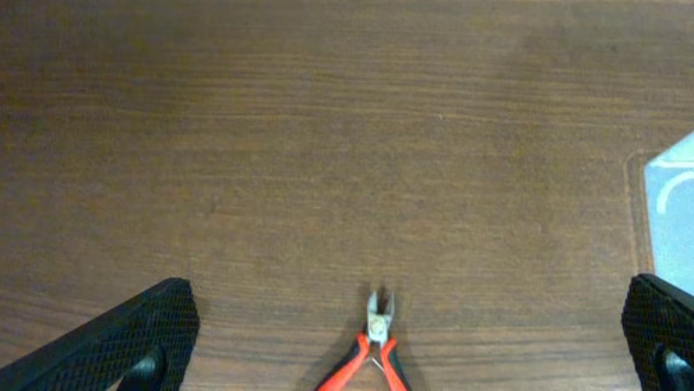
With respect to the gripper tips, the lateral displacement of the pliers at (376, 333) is 2.2 cm to the left.
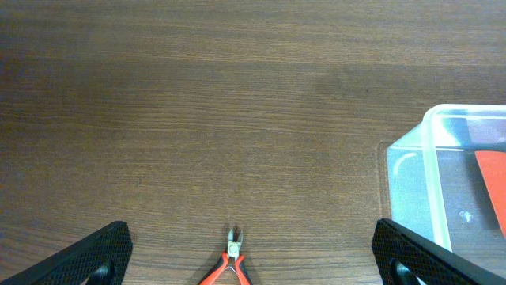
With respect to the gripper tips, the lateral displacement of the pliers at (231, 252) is 2.3 cm to the left.
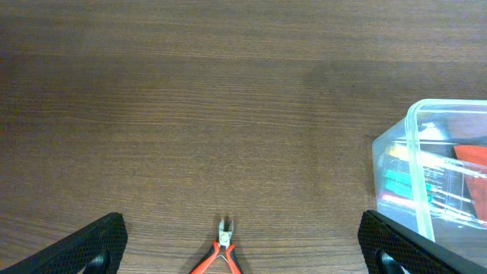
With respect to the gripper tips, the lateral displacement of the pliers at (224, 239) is 2.2 cm to the left.
